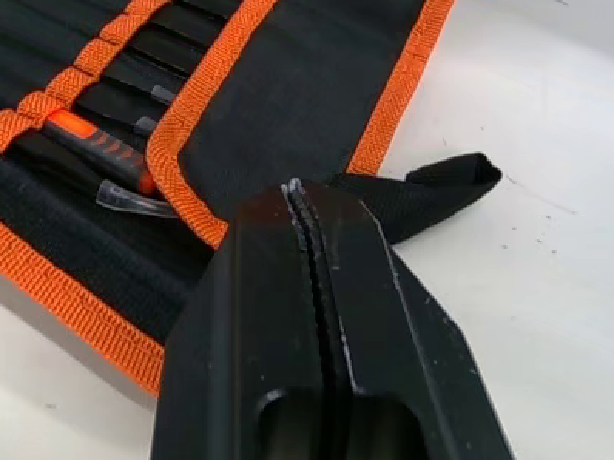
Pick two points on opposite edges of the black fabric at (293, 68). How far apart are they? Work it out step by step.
Actual size ≈ 4.5 cm
Opposite edges: (248, 41), (369, 116)
Size in the image = √((369 − 248)² + (116 − 41)²) = 142 px
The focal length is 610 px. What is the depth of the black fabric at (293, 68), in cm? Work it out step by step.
Distance from the camera = focal length × actual size / size in the image = 610 × 4.5 / 142 = 19.3 cm
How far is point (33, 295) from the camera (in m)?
0.145
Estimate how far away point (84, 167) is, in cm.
16.5
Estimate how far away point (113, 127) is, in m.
0.179
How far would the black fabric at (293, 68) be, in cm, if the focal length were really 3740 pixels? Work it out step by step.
Distance from the camera = focal length × actual size / size in the image = 3740 × 4.5 / 142 = 118.5 cm
